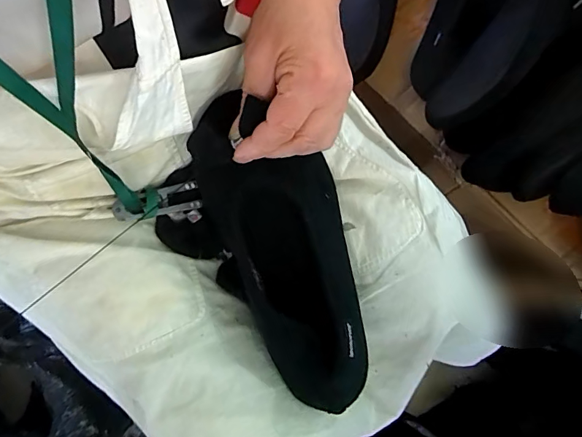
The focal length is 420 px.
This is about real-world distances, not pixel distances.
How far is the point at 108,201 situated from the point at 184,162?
0.224ft

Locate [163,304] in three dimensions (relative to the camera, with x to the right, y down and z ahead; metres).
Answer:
(-0.097, 0.065, 0.317)

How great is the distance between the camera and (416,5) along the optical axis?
23.09 inches

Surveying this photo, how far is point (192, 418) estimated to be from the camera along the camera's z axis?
0.306m

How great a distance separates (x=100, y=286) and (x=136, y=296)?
3.0 centimetres

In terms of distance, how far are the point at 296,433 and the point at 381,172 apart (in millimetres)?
211

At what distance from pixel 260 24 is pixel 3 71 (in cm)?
15.6

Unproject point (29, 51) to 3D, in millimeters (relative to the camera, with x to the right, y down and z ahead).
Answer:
(-125, -80, 197)

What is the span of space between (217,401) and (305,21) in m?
0.266

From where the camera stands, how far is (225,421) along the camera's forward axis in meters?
0.303

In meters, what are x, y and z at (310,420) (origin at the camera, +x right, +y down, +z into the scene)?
(0.015, 0.156, 0.329)

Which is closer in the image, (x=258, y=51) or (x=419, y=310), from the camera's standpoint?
(x=258, y=51)

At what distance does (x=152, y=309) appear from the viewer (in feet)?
1.034

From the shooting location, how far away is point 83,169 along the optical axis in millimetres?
300

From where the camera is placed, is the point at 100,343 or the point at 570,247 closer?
the point at 100,343

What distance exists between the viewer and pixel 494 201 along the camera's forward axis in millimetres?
552

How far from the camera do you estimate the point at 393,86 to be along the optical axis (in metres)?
0.573

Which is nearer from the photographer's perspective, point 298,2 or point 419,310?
point 298,2

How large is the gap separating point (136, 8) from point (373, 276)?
0.255 meters

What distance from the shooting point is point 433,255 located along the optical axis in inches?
13.45

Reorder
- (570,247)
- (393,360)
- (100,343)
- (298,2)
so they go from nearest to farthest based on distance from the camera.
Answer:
(298,2), (100,343), (393,360), (570,247)

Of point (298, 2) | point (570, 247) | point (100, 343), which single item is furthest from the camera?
point (570, 247)

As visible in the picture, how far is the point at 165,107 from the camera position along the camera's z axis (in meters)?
0.247
